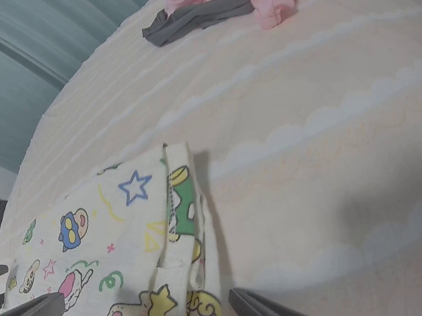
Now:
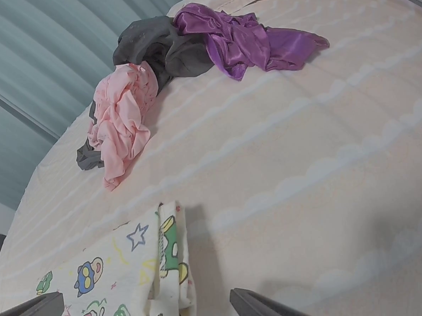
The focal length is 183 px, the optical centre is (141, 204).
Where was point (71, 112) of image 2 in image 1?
[84, 52]
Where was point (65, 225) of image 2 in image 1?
[159, 98]
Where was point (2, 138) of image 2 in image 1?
[3, 89]
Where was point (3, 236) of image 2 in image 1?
[5, 200]
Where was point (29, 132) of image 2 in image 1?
[35, 79]
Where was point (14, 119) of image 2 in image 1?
[18, 65]
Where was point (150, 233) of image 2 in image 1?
moved
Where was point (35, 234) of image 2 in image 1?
[68, 155]
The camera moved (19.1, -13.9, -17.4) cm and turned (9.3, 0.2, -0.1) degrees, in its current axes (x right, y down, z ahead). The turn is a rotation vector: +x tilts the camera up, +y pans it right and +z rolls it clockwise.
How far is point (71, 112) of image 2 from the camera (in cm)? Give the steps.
In image 1: (84, 52)
Lens distortion: too large to triangulate
Depth ~ 144.9 cm
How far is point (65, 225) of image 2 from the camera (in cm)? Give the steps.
In image 1: (159, 98)
Lens distortion: too large to triangulate
Depth ~ 39.0 cm
